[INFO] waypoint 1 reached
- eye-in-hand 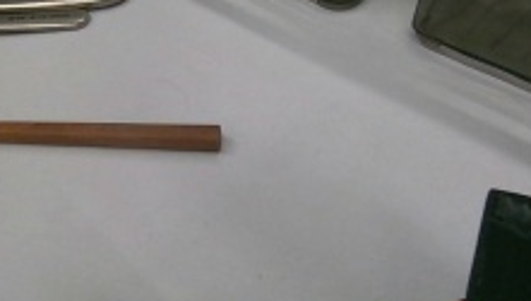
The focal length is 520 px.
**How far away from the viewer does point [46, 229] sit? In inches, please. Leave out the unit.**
6.0

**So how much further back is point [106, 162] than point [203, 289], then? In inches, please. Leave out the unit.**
1.2

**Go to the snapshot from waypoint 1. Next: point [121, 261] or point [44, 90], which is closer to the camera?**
point [121, 261]

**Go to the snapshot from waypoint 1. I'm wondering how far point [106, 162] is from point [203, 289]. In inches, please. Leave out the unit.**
2.3

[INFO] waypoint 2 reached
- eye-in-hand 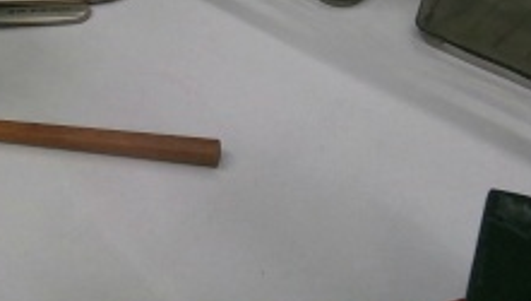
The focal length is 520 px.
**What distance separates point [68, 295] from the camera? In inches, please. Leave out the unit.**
5.4

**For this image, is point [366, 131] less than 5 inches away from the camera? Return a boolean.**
False

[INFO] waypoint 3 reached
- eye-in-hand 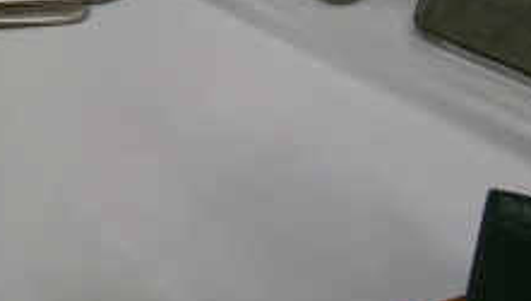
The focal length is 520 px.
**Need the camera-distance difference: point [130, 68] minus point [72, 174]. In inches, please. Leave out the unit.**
1.4

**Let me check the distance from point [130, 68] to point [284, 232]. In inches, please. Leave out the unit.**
3.7

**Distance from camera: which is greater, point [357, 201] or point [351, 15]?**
point [351, 15]

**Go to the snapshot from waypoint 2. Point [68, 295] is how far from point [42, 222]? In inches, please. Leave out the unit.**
1.1

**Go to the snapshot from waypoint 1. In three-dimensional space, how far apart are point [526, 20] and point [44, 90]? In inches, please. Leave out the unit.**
6.6

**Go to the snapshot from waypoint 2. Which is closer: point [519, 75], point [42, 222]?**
point [42, 222]

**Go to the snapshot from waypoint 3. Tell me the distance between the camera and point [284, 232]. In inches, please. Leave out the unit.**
5.9

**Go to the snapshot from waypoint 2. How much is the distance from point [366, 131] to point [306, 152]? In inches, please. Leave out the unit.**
0.8

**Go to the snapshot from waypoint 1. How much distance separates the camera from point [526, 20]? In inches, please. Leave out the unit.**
7.1

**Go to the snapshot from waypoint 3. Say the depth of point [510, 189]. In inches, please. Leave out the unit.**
6.3

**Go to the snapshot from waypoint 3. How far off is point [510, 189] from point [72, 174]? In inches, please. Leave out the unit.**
5.2

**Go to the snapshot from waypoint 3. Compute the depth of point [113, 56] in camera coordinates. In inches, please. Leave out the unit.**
8.1

